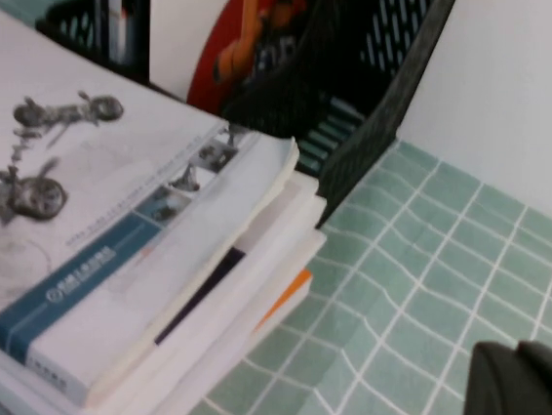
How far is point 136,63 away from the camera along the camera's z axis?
47.2 centimetres

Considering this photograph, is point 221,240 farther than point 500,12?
No

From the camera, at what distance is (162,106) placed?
390 mm

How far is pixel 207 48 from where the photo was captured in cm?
48.9

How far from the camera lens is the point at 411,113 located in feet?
2.076

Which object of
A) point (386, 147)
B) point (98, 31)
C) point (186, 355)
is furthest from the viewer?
point (386, 147)

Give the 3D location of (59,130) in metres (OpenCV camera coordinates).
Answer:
(-0.130, -0.046, 0.357)

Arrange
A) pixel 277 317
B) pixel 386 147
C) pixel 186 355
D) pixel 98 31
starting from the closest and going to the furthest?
pixel 186 355
pixel 277 317
pixel 98 31
pixel 386 147

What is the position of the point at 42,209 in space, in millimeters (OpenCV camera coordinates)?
(-122, 1, 309)

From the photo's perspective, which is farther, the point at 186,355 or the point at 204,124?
the point at 204,124

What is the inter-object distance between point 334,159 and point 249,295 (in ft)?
0.450

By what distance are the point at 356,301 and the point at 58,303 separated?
243 mm

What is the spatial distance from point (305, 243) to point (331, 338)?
7.4 centimetres

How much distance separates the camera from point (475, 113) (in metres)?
0.600

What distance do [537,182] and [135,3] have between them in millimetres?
421

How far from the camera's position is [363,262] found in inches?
19.10

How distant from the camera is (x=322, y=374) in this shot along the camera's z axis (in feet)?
1.282

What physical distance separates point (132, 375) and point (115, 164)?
0.427ft

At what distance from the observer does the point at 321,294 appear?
44.6 centimetres

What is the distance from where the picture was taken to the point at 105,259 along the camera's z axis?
0.294 metres

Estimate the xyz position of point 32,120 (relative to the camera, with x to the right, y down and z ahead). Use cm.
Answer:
(-14.6, -5.2, 35.8)

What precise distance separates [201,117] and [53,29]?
152 millimetres

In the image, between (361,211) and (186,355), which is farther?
(361,211)
